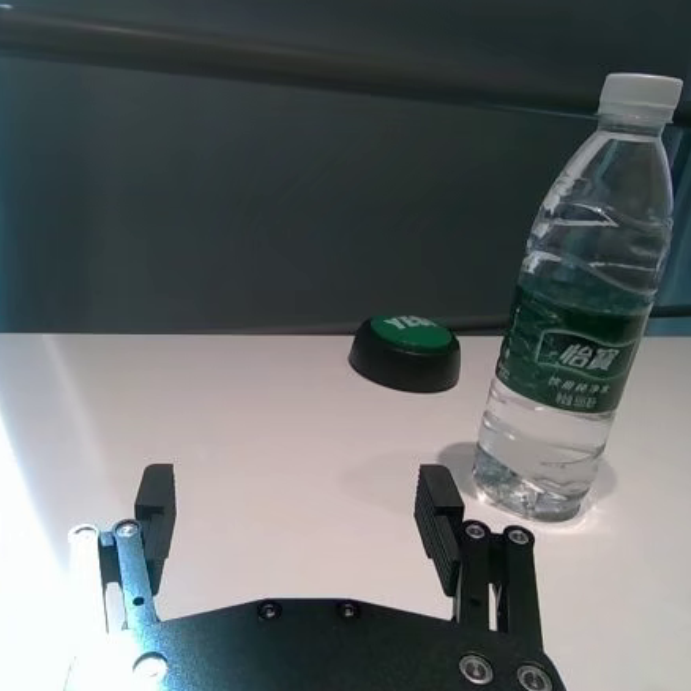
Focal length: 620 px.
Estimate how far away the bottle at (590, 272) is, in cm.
30.9
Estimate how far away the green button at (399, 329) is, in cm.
47.6
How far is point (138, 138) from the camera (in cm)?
92.0
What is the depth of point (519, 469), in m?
0.329
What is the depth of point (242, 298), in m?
1.083
